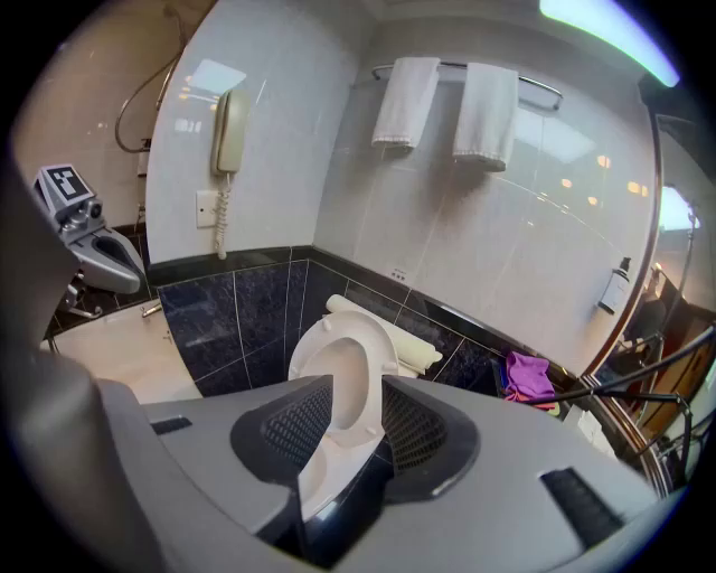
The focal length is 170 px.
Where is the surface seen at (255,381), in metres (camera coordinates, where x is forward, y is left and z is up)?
(0.752, 0.546, -0.473)

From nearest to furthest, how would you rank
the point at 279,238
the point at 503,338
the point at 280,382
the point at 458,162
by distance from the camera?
the point at 458,162 → the point at 503,338 → the point at 279,238 → the point at 280,382

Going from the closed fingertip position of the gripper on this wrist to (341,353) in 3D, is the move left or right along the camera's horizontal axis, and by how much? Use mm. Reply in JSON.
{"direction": "left", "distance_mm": 43}

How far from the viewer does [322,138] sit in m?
0.486

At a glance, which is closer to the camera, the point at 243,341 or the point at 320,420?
the point at 320,420

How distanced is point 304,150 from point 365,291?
553mm

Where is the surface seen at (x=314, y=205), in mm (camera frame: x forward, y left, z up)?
(627, 178, 348)

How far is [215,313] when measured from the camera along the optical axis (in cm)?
45.8

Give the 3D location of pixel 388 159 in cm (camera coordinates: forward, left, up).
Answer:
(46.2, -9.6, 42.8)

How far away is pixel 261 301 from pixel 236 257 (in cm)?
21.3

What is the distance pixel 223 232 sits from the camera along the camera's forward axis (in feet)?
1.117

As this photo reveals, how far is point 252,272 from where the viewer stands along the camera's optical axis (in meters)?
0.528

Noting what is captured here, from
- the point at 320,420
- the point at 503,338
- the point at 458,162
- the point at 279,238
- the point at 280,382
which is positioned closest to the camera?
the point at 320,420

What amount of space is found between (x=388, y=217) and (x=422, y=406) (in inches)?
21.30

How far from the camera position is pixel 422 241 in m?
0.483

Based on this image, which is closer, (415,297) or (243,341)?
(415,297)

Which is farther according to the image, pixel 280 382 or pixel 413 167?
pixel 280 382

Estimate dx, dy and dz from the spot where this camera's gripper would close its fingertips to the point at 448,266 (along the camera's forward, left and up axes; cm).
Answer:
(35.7, -27.0, 12.6)

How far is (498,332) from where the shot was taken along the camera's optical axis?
421mm

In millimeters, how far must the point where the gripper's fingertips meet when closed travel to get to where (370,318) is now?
324

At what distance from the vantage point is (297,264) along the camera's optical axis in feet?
2.292

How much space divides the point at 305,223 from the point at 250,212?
238 millimetres

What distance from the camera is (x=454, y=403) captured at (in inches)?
2.57

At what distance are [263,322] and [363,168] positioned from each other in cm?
72.1

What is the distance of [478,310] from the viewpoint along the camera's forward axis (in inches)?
17.51

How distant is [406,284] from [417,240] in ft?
0.486

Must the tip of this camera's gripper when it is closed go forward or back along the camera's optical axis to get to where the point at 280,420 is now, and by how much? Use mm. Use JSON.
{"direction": "back", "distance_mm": 50}
